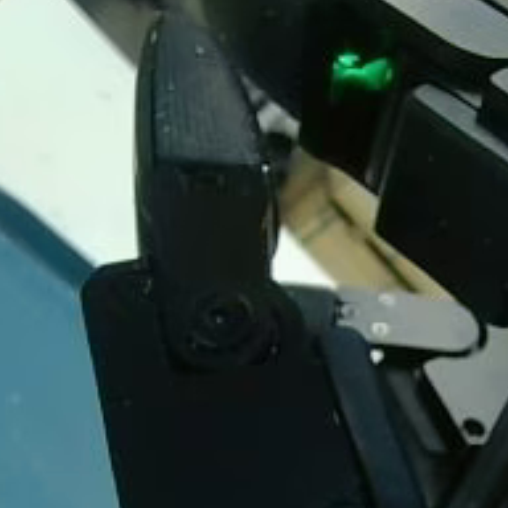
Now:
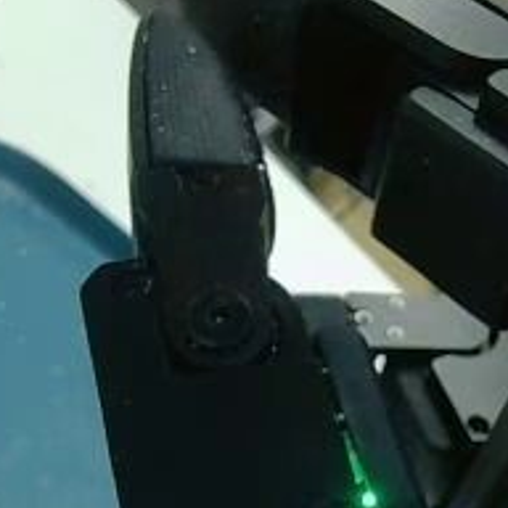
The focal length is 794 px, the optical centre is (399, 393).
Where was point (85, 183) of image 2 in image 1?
[51, 213]
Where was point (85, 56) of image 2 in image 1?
[55, 83]
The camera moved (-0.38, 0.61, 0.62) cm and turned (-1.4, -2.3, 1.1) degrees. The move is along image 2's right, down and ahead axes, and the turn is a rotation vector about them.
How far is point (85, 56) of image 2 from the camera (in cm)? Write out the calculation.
Same point in image 1: (55, 83)
Lens distortion: small
Without the rotation = (55, 83) rotated by (1.4, 2.3, -1.1) degrees = (83, 72)
Shift in y = 72 - 56 = 16 px
Pixels from centre = 72 - 393 = -321 px
Depth = (focal length * move down - pixels from centre * move ahead) / shift = (794 * 0.61 - (-321) * 0.62) / 16 = (484.34 - (-199.02)) / 16 = 683.36 / 16 = 42.7 cm
